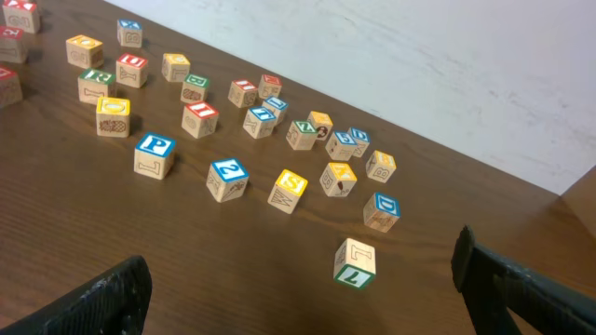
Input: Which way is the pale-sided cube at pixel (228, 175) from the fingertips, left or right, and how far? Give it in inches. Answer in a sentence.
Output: To be in line with the pale-sided cube at pixel (228, 175), the fingertips should slide 2.6 inches left.
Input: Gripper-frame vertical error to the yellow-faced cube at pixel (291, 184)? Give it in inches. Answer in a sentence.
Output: The up/down move of the end effector in its own frame that lines it up with the yellow-faced cube at pixel (291, 184) is 3.1 inches down.
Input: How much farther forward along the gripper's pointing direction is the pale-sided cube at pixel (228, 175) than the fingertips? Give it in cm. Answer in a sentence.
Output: Counting only the direction the gripper points, the pale-sided cube at pixel (228, 175) is ahead of the jaw tips by 19.4 centimetres.
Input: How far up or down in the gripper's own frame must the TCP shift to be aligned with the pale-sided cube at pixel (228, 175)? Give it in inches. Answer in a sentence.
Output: The TCP, moving up or down in the tool frame to center on the pale-sided cube at pixel (228, 175), needs to go 2.4 inches down.
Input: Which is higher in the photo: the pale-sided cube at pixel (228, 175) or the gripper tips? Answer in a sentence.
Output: The pale-sided cube at pixel (228, 175) is higher in the photo.
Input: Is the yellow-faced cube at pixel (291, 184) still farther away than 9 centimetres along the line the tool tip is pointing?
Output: yes
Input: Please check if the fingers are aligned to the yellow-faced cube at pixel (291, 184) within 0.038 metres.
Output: no
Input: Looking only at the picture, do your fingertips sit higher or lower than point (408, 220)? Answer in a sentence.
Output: In the picture, the fingertips appear lower than point (408, 220).
